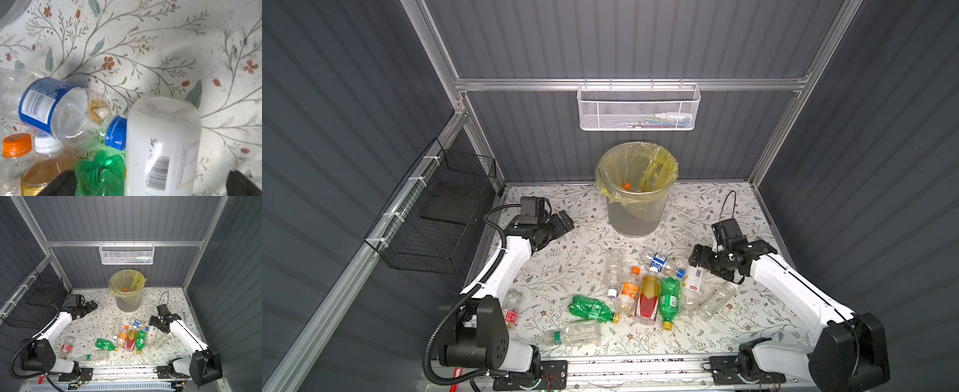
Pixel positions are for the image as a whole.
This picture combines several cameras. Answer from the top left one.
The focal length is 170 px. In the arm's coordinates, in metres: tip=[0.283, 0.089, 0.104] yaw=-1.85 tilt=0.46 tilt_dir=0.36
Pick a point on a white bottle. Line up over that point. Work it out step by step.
White bottle: at (161, 160)
Going straight down, the gripper lands at: (165, 154)
Offset right in the picture ≈ -0.003 m
Offset up in the picture ≈ -0.005 m
Picture right, in the arm's axes = (cos(yaw), sin(yaw)) = (cos(-1.85), sin(-1.85)) = (-0.276, -0.961)
Picture up, in the arm's axes = (-sin(yaw), cos(yaw)) = (0.961, -0.276)
Move = offset right × picture right + offset up × picture up = -0.003 × (-0.276, -0.961) + (-0.005) × (0.961, -0.276) = (-0.004, 0.004) m
Goal = tip + move = (0.283, 0.089) + (-0.004, 0.004) = (0.279, 0.093) m
Length of the move = √((-0.004)² + 0.004²) = 0.006 m
Lined up before the move (within 0.02 m)? 0.006 < 0.02, so yes
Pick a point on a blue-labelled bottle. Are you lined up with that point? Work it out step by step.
Blue-labelled bottle: at (51, 107)
Going straight down, the gripper lands at: (165, 154)
Offset right in the picture ≈ -0.119 m
Offset up in the picture ≈ 0.023 m
Picture right, in the arm's axes = (cos(yaw), sin(yaw)) = (cos(-1.85), sin(-1.85)) = (-0.276, -0.961)
Picture up, in the arm's axes = (-sin(yaw), cos(yaw)) = (0.961, -0.276)
Move = offset right × picture right + offset up × picture up = -0.119 × (-0.276, -0.961) + 0.023 × (0.961, -0.276) = (0.055, 0.108) m
Goal = tip + move = (0.283, 0.089) + (0.055, 0.108) = (0.338, 0.197) m
Length of the move = √(0.055² + 0.108²) = 0.121 m
Lined up (within 0.02 m)? 0.121 ≥ 0.02, so no
